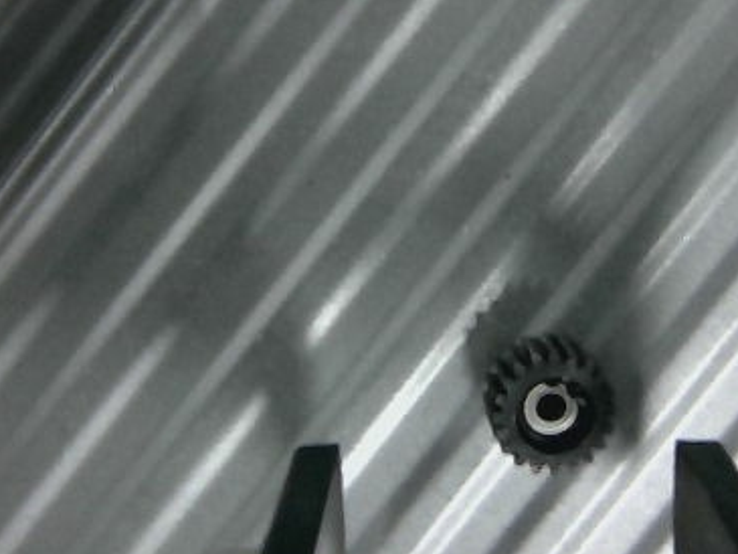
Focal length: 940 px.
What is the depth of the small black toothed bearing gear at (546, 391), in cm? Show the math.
Physical size ≈ 2.2 cm
Endpoints: (535, 336), (562, 466)
Apparent size = √((562 - 535)² + (466 - 336)²) = 133 px
Distance from the camera = focal length × physical size / apparent size = 940 × 2.2 / 133 = 15.5 cm
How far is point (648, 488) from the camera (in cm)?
17.0
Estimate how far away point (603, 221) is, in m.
0.166
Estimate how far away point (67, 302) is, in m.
0.164
